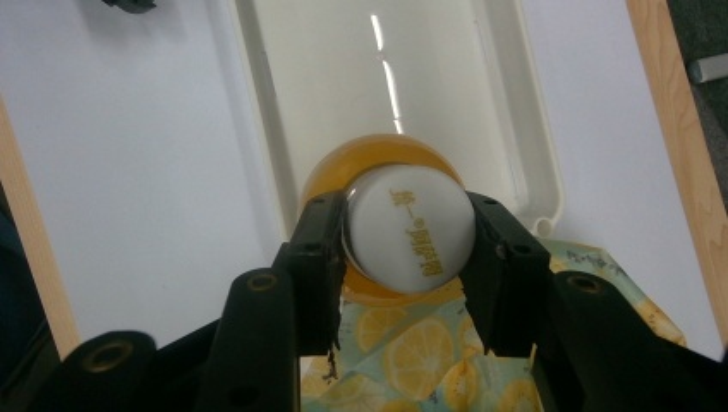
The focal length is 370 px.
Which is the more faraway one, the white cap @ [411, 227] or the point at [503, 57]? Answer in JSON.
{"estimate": "point at [503, 57]"}
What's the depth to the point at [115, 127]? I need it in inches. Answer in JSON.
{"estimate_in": 10.0}
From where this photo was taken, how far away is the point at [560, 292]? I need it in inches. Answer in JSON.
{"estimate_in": 2.7}
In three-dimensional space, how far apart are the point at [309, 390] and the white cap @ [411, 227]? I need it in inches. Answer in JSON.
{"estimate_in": 6.8}
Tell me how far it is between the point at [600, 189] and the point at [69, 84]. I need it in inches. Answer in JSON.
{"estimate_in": 16.4}
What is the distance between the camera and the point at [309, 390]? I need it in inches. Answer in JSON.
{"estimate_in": 8.7}
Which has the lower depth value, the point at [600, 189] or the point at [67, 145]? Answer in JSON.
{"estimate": "point at [67, 145]"}
